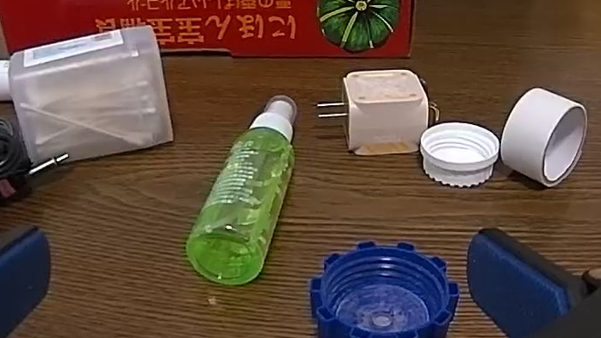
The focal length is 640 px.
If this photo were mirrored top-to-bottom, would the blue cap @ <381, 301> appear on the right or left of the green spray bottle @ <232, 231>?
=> right
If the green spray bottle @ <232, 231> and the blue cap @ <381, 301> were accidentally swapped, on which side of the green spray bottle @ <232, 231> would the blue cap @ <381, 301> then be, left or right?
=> left
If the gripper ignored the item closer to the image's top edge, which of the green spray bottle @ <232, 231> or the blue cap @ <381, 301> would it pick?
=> the blue cap
